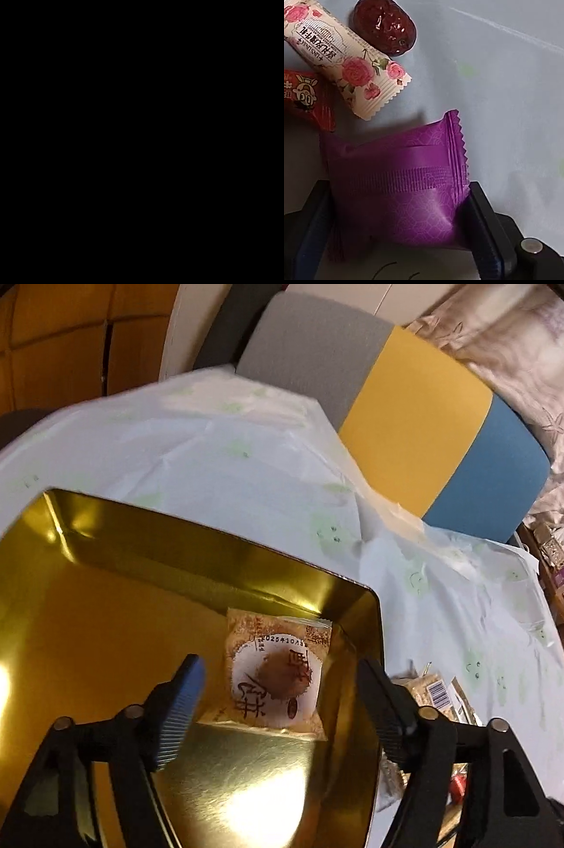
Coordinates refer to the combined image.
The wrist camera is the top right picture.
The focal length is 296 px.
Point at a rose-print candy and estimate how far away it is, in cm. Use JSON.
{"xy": [341, 52], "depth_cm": 12.4}
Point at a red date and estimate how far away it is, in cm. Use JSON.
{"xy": [384, 23], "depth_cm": 12.6}
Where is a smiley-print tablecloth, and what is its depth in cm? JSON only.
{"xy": [548, 62], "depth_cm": 14.5}
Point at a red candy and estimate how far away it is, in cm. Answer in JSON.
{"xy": [293, 95], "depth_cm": 11.4}
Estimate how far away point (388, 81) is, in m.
0.128
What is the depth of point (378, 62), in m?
0.127
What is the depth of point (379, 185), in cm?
9.5
